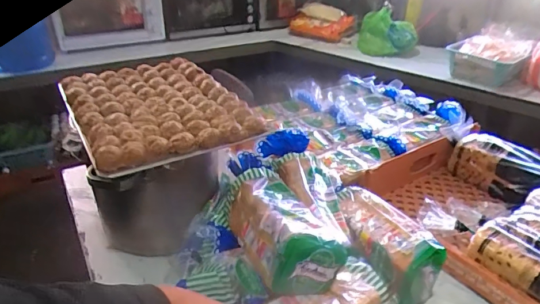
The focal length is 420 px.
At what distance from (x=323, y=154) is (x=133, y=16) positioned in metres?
2.098

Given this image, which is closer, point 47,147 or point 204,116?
point 204,116

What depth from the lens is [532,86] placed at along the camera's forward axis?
1927mm

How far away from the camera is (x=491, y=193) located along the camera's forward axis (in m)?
1.085

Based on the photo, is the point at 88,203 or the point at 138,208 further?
the point at 88,203

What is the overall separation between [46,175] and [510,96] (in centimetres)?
249.1

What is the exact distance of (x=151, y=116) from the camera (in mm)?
822

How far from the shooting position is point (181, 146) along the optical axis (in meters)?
0.753

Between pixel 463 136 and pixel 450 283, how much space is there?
486 millimetres

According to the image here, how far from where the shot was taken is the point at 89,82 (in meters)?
0.992

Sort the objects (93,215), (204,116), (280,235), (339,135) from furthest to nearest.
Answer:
(339,135) > (93,215) > (204,116) > (280,235)

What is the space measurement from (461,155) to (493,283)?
40.0cm

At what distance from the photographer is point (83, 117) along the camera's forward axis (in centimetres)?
82.9

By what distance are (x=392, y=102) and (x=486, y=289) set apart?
74.7 cm

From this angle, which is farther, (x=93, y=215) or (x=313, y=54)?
(x=313, y=54)

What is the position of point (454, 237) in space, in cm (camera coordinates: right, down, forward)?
(41.7, 19.3, 94.3)

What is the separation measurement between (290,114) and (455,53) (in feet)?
4.030

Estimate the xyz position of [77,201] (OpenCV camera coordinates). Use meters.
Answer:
(-0.505, 0.131, 1.096)

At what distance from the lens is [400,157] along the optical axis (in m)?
1.051

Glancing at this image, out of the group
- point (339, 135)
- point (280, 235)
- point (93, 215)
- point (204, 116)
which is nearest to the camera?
point (280, 235)

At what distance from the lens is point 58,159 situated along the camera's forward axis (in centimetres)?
242.8

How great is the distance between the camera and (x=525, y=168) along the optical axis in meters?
1.097

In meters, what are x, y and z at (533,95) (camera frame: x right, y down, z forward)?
(1.206, -0.256, 1.908)
